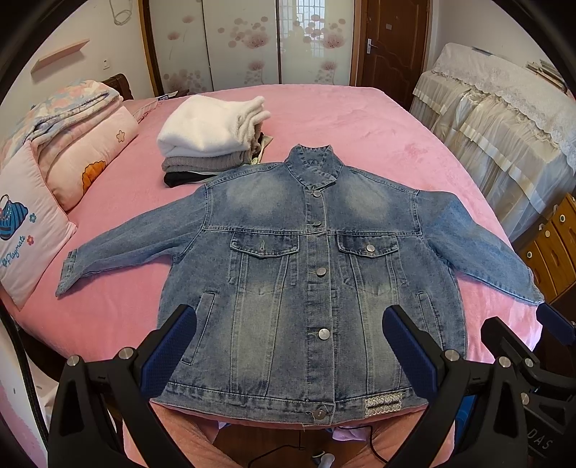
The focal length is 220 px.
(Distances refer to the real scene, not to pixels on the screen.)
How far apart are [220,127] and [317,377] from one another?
22.59 inches

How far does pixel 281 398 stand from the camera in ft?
0.82

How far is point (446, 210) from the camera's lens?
41.2 cm

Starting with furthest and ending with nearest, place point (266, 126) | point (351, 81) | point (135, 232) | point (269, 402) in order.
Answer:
point (351, 81) → point (266, 126) → point (135, 232) → point (269, 402)

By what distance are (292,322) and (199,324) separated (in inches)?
5.81

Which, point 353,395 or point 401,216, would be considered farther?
point 401,216

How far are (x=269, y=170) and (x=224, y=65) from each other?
6.493 ft

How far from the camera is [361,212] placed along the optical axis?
0.46 meters

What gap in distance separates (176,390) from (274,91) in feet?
4.83

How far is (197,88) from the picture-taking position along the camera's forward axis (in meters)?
1.79

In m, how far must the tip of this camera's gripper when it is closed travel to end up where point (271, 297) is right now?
0.22

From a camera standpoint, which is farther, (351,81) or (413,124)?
(351,81)

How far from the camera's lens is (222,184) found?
512 millimetres

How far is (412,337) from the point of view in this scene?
0.257 ft

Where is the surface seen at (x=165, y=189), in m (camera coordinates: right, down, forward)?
(-0.342, -0.152, 0.546)

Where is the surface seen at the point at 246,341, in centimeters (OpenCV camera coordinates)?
(-6.0, 14.3, 29.9)

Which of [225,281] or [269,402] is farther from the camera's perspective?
[225,281]

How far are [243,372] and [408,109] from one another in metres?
3.35

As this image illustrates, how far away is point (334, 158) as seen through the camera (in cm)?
55.1

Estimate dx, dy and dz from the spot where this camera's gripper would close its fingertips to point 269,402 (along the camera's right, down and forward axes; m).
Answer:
(-0.023, 0.181, 0.114)

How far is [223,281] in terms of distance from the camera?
36.5cm

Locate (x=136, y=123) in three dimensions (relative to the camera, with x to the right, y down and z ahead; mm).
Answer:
(-789, -631, 833)

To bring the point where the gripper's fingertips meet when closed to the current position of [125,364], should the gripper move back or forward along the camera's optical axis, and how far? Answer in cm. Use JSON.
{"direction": "back", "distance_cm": 7.4}

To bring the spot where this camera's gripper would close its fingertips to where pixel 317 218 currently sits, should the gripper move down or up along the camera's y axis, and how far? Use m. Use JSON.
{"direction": "up", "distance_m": 0.086}

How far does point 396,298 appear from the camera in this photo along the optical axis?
0.33 metres

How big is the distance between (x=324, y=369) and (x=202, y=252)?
29.4 centimetres

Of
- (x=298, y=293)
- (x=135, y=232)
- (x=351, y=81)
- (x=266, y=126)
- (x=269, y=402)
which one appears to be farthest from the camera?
(x=351, y=81)
